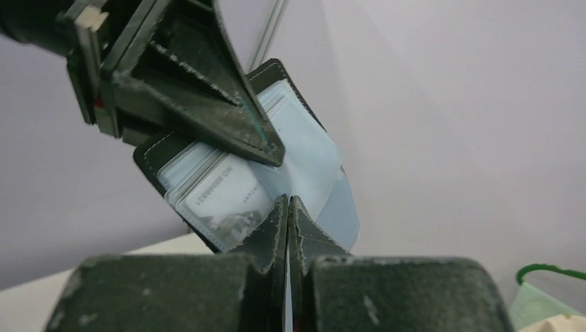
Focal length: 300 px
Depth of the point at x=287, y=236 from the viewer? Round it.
10 cm

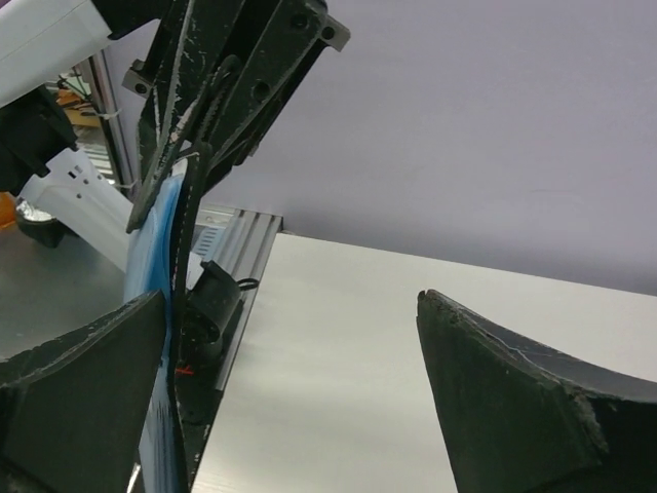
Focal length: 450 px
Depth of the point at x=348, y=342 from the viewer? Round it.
64 cm

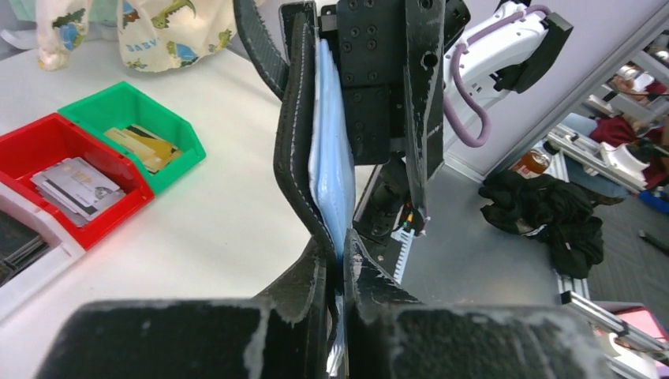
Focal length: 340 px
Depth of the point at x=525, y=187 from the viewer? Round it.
84 cm

